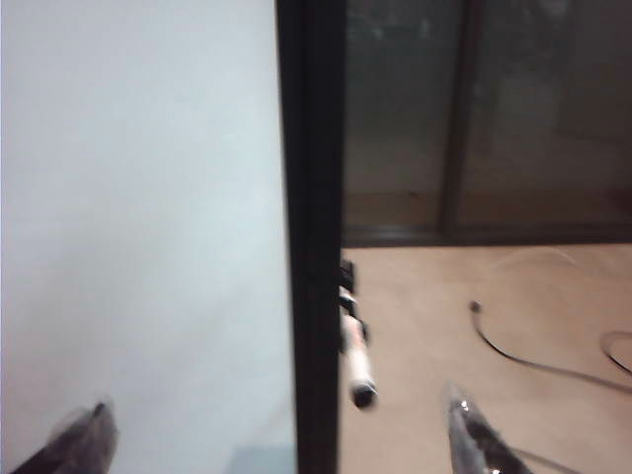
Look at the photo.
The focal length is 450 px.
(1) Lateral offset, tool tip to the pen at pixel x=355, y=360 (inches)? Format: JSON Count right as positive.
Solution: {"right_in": 1.1}
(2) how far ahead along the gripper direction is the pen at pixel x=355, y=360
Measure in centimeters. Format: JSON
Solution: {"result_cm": 15.6}
